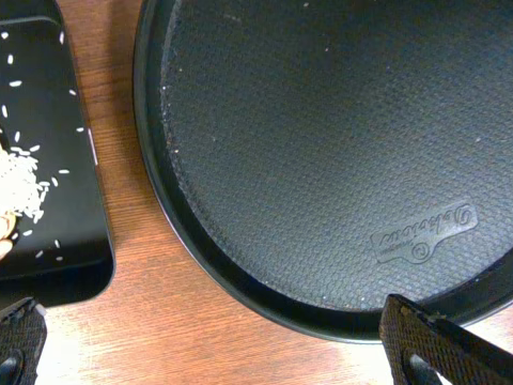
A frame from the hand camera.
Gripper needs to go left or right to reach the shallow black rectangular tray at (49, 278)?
left
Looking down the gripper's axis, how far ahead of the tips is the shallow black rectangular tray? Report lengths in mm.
120 millimetres
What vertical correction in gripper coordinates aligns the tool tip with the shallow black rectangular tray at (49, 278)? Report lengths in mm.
down by 88 millimetres
